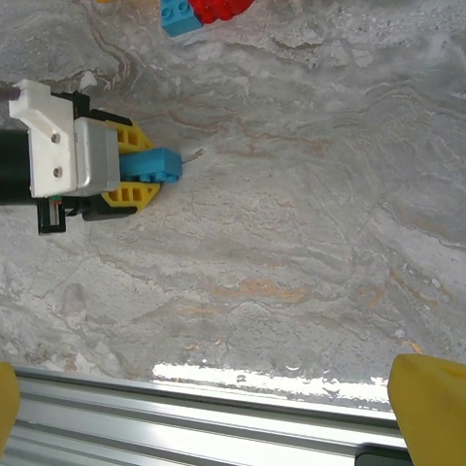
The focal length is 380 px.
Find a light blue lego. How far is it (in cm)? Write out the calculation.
Location: (180, 19)
Edge pixels: (160, 18), (197, 18)
Span in the image = 197 − 160 = 37 px
Actual span ≈ 3.2 cm
Distance = focal length × actual span ÷ span in the image = 380 × 3.2 ÷ 37 = 32.9 cm
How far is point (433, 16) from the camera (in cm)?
25.6
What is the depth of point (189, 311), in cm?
32.1
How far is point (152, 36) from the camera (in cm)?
35.0
